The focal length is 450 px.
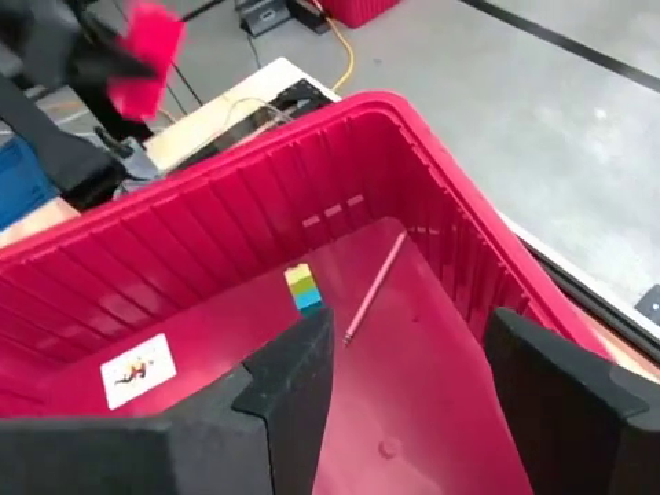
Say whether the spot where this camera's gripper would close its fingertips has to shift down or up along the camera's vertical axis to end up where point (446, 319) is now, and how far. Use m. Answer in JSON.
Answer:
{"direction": "down", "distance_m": 0.061}

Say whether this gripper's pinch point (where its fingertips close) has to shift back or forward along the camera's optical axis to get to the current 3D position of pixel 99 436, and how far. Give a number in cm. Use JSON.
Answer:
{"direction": "back", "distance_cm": 7.1}

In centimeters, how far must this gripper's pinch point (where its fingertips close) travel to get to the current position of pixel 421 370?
38.5

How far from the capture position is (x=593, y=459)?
0.061 meters

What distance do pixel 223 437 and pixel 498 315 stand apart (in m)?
0.069

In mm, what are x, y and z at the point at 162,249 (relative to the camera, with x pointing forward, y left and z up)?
(463, 166, -2)

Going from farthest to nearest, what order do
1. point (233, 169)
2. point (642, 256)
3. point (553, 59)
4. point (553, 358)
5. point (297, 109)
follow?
point (553, 59)
point (642, 256)
point (297, 109)
point (233, 169)
point (553, 358)

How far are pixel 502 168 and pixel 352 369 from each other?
1369 millimetres

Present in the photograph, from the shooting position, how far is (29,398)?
0.521 metres

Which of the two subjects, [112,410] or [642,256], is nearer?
[112,410]

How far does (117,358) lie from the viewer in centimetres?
55.2

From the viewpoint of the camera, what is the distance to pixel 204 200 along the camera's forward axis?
43.1cm

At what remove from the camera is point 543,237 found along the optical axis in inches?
56.75

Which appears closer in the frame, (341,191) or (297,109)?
(341,191)

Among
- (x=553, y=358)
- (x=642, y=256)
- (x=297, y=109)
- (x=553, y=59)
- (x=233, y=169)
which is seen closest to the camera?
(x=553, y=358)

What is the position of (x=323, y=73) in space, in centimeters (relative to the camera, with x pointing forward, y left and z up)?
(209.2, 2.5, 81.1)

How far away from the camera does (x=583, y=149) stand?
1.597 m

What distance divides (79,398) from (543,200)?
1474 millimetres

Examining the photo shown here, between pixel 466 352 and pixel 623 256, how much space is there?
3.914ft

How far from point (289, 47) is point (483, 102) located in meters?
1.027

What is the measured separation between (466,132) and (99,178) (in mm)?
1462

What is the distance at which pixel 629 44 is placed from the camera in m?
1.842

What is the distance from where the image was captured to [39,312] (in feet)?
1.511

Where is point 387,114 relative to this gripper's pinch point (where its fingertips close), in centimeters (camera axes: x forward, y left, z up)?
(30.8, -3.3, 14.3)

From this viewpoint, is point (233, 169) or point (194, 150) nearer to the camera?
point (233, 169)

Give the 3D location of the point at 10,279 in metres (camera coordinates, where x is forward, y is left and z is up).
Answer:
(0.412, 0.276, -0.028)

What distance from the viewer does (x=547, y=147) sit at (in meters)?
1.633
